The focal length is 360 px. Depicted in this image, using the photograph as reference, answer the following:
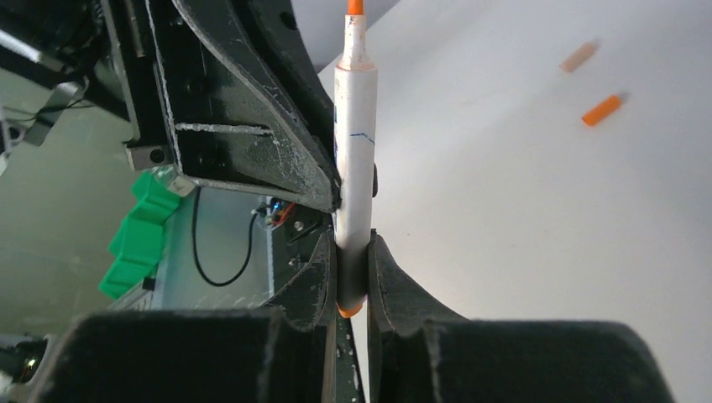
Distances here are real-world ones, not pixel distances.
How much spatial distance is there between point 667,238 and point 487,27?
0.331 meters

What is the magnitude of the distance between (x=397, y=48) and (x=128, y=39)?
490 millimetres

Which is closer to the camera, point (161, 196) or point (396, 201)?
point (396, 201)

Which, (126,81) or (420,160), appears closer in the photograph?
(126,81)

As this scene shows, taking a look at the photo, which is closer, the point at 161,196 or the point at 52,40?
the point at 52,40

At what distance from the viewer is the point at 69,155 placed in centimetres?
162.6

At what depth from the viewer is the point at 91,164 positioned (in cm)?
167.9

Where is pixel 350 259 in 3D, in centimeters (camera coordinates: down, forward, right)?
(2.0, 12.2, -0.3)

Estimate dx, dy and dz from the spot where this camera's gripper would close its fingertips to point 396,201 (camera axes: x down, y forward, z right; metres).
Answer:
(-0.016, 0.297, 0.048)

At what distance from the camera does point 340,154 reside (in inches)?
4.34

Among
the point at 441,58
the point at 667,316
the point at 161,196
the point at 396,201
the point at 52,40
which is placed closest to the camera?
the point at 52,40

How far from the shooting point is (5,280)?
1.575 meters

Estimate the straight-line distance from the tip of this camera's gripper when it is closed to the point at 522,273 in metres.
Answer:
0.229

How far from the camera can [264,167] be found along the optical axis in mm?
132

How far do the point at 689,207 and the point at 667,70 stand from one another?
0.422 ft

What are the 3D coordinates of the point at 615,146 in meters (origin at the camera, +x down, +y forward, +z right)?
(-0.048, 0.312, 0.223)

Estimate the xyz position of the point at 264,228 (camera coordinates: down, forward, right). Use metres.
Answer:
(0.045, 0.599, -0.156)

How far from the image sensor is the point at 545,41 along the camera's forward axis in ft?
1.316

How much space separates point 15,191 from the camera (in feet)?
4.955

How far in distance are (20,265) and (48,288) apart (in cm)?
16.1

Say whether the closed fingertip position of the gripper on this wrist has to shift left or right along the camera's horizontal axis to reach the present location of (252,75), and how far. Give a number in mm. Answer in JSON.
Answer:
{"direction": "left", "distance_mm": 34}

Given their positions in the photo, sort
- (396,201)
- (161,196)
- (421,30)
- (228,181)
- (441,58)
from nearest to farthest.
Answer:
(228,181)
(396,201)
(441,58)
(421,30)
(161,196)

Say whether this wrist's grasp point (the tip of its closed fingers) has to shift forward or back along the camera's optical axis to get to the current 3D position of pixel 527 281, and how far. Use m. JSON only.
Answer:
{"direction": "forward", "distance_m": 0.164}

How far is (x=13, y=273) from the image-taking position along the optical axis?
158.4 cm

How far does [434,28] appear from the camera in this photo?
53.6 centimetres

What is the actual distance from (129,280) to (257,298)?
0.463 metres
